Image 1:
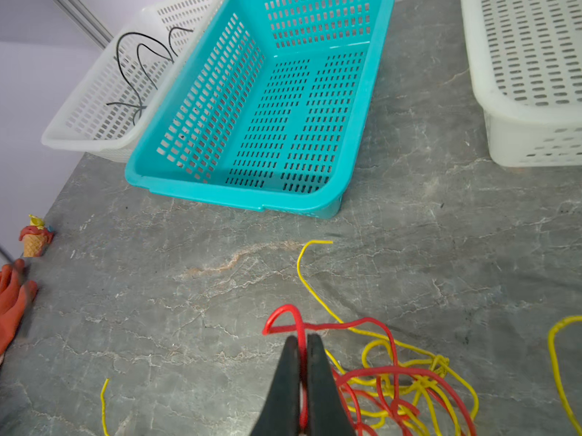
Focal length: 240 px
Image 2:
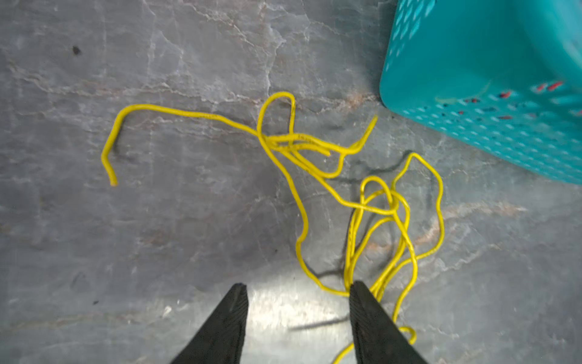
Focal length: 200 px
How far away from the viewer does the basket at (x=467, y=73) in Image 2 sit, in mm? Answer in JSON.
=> {"value_mm": 80}
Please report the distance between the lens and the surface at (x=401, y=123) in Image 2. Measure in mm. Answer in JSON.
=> {"value_mm": 157}
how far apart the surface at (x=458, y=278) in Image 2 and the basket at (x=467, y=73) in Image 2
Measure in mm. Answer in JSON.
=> {"value_mm": 155}
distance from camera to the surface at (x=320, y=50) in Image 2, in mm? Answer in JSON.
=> {"value_mm": 145}
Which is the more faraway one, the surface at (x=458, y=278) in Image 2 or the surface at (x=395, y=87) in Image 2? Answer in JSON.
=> {"value": "surface at (x=458, y=278) in Image 2"}
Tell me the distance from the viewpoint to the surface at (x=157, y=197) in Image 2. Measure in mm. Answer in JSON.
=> {"value_mm": 120}
